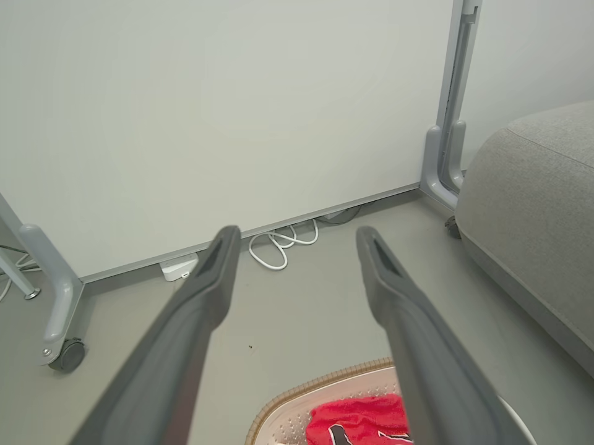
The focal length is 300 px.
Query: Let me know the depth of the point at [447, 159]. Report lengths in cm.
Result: around 84.0 centimeters
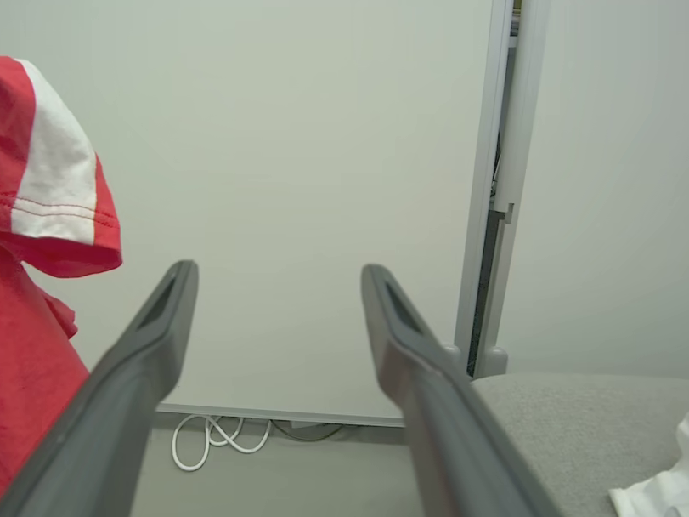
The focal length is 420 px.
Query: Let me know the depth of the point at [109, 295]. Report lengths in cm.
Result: around 74.2 centimeters
